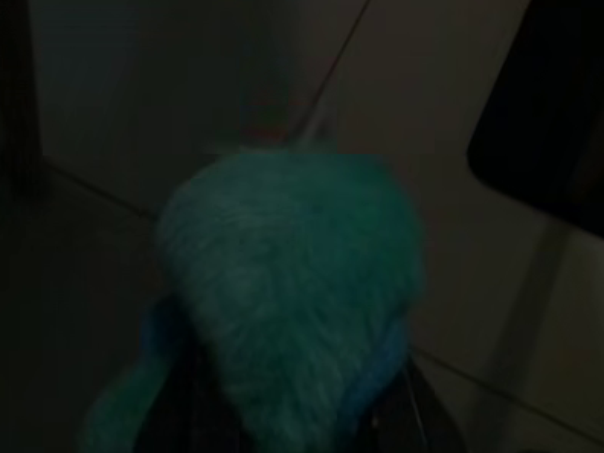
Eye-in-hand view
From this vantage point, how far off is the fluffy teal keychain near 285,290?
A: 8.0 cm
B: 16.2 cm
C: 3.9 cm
A
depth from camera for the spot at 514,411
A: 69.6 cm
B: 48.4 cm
A
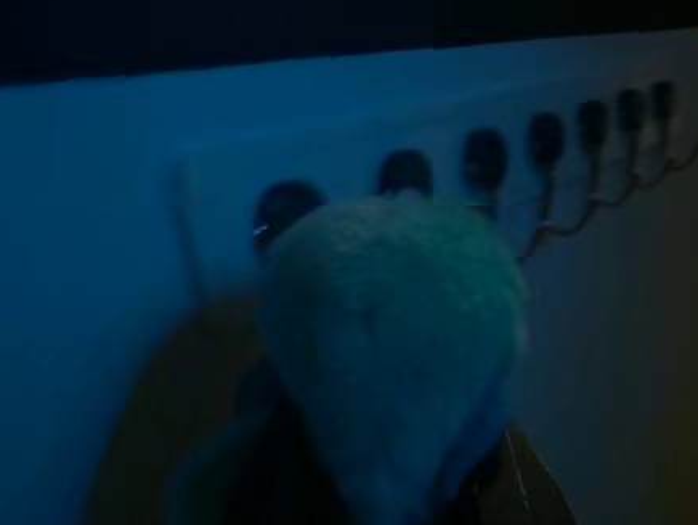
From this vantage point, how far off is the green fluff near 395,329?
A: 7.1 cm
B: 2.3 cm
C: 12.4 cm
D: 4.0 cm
A
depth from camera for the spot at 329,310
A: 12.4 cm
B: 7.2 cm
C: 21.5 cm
B
